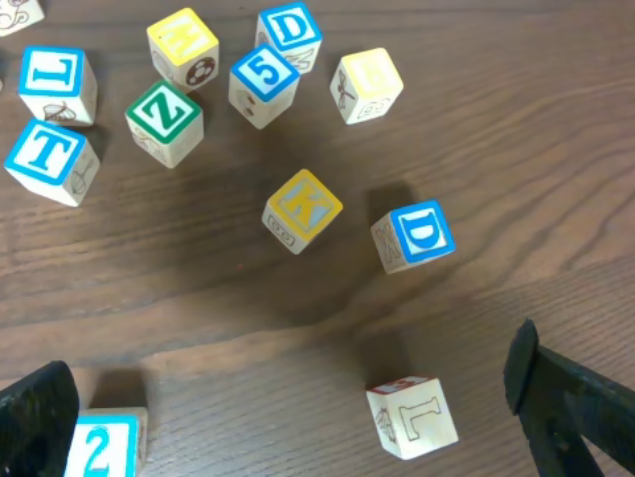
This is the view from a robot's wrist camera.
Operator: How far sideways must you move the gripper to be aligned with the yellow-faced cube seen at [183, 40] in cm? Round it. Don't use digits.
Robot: left by six centimetres
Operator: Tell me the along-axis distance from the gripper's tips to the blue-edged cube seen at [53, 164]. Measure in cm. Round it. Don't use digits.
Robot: thirteen centimetres
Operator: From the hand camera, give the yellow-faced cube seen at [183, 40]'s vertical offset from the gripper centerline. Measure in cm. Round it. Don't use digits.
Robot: up by seven centimetres
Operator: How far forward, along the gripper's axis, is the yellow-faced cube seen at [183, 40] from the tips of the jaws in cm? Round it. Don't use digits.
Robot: nineteen centimetres
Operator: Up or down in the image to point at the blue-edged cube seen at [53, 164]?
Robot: up
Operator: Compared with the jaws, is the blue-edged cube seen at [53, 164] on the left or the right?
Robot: left
